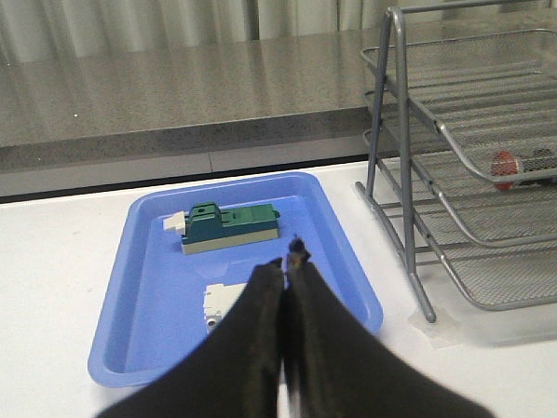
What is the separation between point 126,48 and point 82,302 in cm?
87.4

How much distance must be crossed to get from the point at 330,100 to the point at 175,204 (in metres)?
0.305

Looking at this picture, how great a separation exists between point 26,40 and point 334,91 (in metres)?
0.878

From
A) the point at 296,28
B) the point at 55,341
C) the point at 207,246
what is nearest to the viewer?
the point at 55,341

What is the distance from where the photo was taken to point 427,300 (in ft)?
1.501

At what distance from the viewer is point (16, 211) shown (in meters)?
0.713

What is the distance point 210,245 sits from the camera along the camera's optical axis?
0.572m

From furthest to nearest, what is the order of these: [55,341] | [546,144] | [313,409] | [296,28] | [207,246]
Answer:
[296,28], [207,246], [55,341], [546,144], [313,409]

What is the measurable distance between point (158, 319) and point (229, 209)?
0.563 ft

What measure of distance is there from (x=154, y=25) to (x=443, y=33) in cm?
73.0

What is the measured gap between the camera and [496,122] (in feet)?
1.541

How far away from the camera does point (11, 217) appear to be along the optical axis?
70.0 centimetres

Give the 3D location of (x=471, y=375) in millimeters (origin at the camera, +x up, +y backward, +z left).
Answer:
(-141, -397, -164)

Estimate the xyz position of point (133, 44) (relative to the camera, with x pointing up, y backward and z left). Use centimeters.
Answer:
(42.7, -117.6, 37.5)

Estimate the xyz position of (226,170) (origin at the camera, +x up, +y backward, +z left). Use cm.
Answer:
(6.3, -75.6, 8.6)

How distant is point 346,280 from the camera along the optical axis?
1.578 feet

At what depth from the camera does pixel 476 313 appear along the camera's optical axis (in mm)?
456

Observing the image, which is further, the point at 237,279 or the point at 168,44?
the point at 168,44

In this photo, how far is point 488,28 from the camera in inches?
42.37

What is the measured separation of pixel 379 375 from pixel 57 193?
30.70 inches

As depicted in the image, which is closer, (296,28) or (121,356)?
(121,356)

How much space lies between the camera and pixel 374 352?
78 mm

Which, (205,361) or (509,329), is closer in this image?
(205,361)
